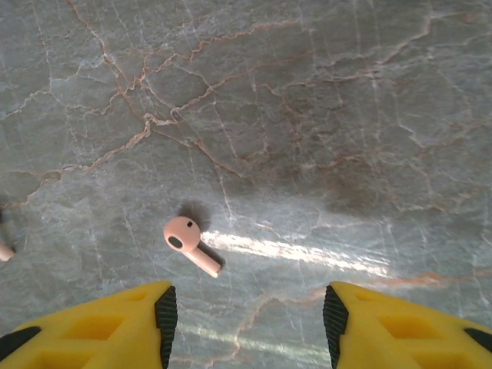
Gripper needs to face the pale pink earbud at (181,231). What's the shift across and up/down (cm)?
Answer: 2.8 centimeters to the left / 0.1 centimeters up
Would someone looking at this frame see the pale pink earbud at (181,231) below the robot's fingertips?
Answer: No
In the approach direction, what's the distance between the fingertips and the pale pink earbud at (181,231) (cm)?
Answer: About 3.3 centimeters
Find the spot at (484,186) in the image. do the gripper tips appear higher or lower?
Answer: Lower
